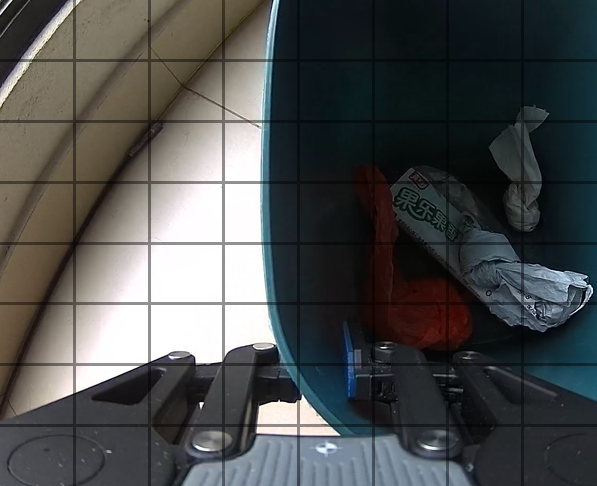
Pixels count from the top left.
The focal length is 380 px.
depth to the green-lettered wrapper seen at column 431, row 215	354 millimetres.
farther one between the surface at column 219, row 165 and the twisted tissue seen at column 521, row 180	The surface at column 219, row 165.
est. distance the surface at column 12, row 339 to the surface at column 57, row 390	125 millimetres.
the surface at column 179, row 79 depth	529 millimetres.
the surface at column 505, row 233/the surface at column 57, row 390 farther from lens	The surface at column 57, row 390.
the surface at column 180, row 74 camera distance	526 millimetres.
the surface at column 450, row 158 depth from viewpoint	356 millimetres.
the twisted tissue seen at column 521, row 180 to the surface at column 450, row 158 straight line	76 millimetres.
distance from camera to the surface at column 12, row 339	494 millimetres.
